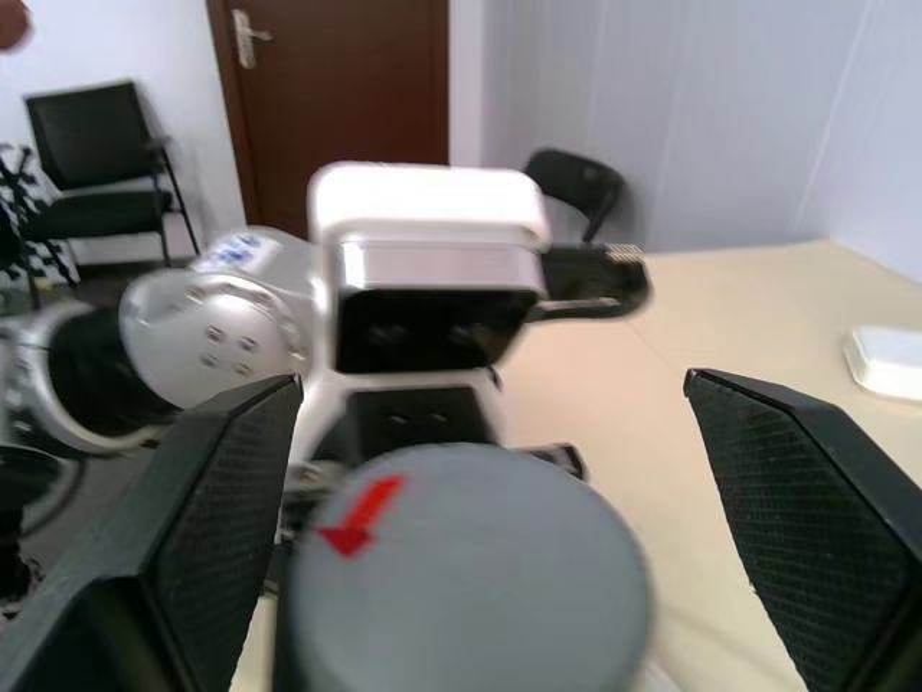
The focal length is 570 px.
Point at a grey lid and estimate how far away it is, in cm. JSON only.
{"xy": [497, 580], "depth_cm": 7.4}
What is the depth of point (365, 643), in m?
0.068
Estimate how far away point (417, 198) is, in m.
0.114
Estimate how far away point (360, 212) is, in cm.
10.9
